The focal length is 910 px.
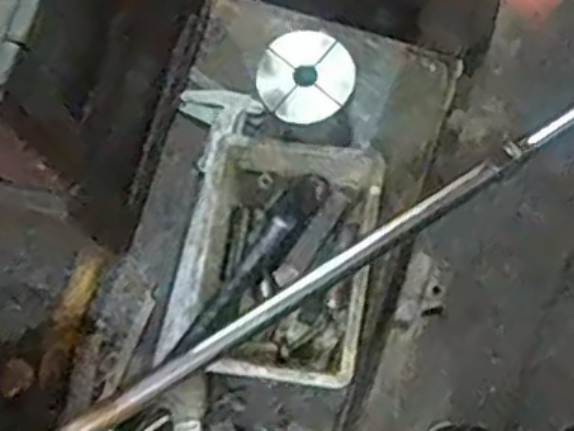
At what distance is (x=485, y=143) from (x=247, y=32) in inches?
32.55

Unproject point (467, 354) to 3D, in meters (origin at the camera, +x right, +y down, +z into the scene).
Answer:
(0.280, 0.215, 1.390)

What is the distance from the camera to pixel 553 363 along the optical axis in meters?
1.38

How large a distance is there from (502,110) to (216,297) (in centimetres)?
93.1

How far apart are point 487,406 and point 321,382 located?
32.04 inches

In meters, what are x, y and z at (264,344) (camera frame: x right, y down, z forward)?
(-0.016, 0.094, 0.667)

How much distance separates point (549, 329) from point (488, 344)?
0.10 m

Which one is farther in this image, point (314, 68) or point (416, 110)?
point (416, 110)

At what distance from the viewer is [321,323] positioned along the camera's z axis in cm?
66.7

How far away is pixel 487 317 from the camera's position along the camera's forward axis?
4.613ft

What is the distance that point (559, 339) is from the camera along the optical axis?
1389 mm

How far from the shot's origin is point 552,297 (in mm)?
1409

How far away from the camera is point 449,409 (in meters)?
1.36

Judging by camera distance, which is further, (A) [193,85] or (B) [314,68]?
(A) [193,85]

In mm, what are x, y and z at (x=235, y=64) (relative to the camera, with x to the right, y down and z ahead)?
(-41, -123, 747)

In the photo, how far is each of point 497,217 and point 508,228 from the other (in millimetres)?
24

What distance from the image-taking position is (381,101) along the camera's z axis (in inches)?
28.19

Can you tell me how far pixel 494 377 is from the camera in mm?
1377

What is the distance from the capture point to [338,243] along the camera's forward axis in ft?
2.21

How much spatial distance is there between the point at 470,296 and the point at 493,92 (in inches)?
13.40
